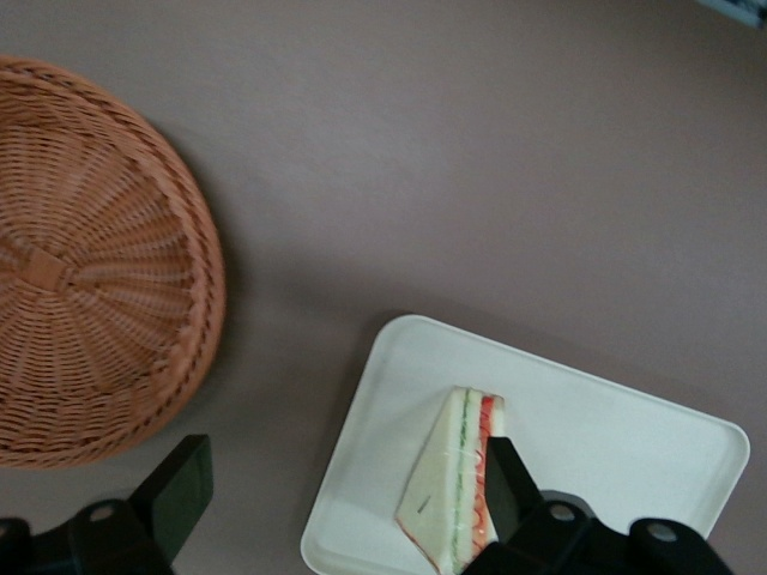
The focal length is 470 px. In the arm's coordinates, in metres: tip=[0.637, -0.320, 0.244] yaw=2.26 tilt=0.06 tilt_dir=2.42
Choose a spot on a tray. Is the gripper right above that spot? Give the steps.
Tray: at (627, 449)
Going straight down, the gripper lands at: (354, 311)
Offset right in the picture ≈ 0.255 m
Offset up in the picture ≈ -0.142 m
Picture right, in the arm's axes = (cos(yaw), sin(yaw)) = (cos(2.26), sin(2.26)) = (-0.636, 0.772)
Picture up, in the arm's axes = (-sin(yaw), cos(yaw)) = (-0.772, -0.636)
Move = offset right × picture right + offset up × picture up = 0.255 × (-0.636, 0.772) + (-0.142) × (-0.772, -0.636) = (-0.053, 0.287) m
Goal = tip + move = (0.637, -0.320) + (-0.053, 0.287) = (0.584, -0.033) m
Length of the move = √((-0.053)² + 0.287²) = 0.292 m
Lined up (within 0.02 m)? 0.292 ≥ 0.02, so no
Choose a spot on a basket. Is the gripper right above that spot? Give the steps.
Basket: at (113, 264)
Going straight down, the gripper lands at: (354, 311)
Offset right in the picture ≈ -0.188 m
Offset up in the picture ≈ 0.046 m
Picture right, in the arm's axes = (cos(yaw), sin(yaw)) = (cos(2.26), sin(2.26)) = (-0.636, 0.772)
Picture up, in the arm's axes = (-sin(yaw), cos(yaw)) = (-0.772, -0.636)
Move = offset right × picture right + offset up × picture up = -0.188 × (-0.636, 0.772) + 0.046 × (-0.772, -0.636) = (0.084, -0.174) m
Goal = tip + move = (0.637, -0.320) + (0.084, -0.174) = (0.721, -0.494) m
Length of the move = √(0.084² + (-0.174)²) = 0.193 m
Lined up (within 0.02 m)? 0.193 ≥ 0.02, so no
